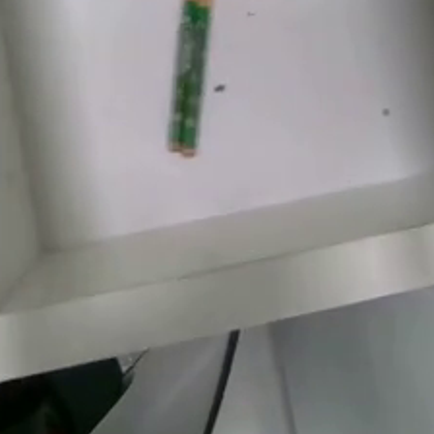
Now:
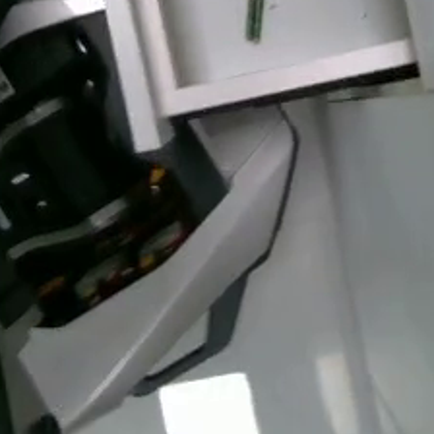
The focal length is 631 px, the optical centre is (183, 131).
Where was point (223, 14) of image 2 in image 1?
[131, 98]
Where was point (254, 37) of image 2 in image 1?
[185, 146]
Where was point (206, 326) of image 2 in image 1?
out of view
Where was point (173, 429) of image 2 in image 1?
out of view
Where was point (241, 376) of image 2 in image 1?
out of view
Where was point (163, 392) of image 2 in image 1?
out of view
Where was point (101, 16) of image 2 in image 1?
out of view
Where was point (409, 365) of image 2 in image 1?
out of view
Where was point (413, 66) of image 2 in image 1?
out of view
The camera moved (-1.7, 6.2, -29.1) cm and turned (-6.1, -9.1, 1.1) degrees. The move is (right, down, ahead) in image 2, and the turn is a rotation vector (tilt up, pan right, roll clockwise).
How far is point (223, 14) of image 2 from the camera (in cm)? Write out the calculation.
Same point in image 1: (131, 98)
Lens distortion: small
Without the rotation = (131, 98) rotated by (6.1, 9.1, -1.1) degrees = (230, 30)
Disparity in y = 30 − 14 = 16 px
Pixels from centre = 30 − 131 = -101 px
Depth = (focal length × move down − pixels from centre × move ahead) ÷ disparity = (631 × 6.2 − (-101) × (-29.1)) ÷ 16 = (3912.2 − 2939.1) ÷ 16 = 973.1 ÷ 16 = 60.8 cm
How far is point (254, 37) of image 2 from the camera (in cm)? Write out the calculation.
Same point in image 1: (185, 146)
Lens distortion: small
Without the rotation = (185, 146) rotated by (6.1, 9.1, -1.1) degrees = (286, 77)
Disparity in y = 77 − 37 = 40 px
Pixels from centre = 77 − 131 = -54 px
Depth = (focal length × move down − pixels from centre × move ahead) ÷ disparity = (631 × 6.2 − (-54) × (-29.1)) ÷ 40 = (3912.2 − 1571.4) ÷ 40 = 2340.8 ÷ 40 = 58.5 cm
